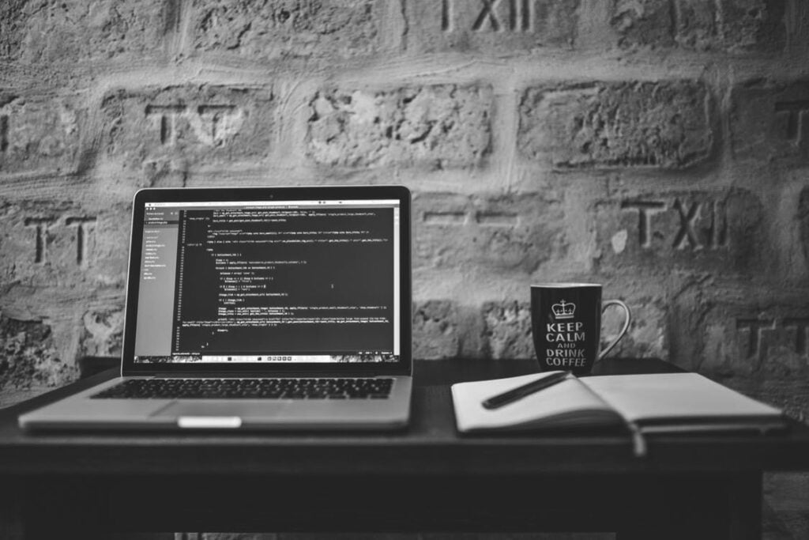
Query: How far is the stone brick near x=618, y=124 to the laptop near x=258, y=315?
(a) 48 cm
(b) 99 cm
Result: a
Query: The stone brick near x=618, y=124 vs the laptop keyboard near x=248, y=390: is the first one nearer the camera?
(a) No
(b) Yes
Result: a
Query: From where this photo was taken, how far away is the open notebook near x=614, y=405?
(a) 40 cm
(b) 72 cm
(c) 130 cm
(d) 232 cm
Result: b
Query: Check whether the distance from the camera to the blank notebook page near x=674, y=398 is below 36 cm.
(a) Yes
(b) No
Result: b
Query: If I'm looking through this camera, how far away is the coffee mug near x=570, y=326?
(a) 89 cm
(b) 429 cm
(c) 195 cm
(d) 40 cm
Result: a
Query: Is the laptop near x=258, y=315 less than 70 cm out from the lens?
(a) Yes
(b) No
Result: b
Query: How far is point x=167, y=228 from where the picture was taken?
(a) 92 cm
(b) 57 cm
(c) 22 cm
(d) 35 cm
Result: a
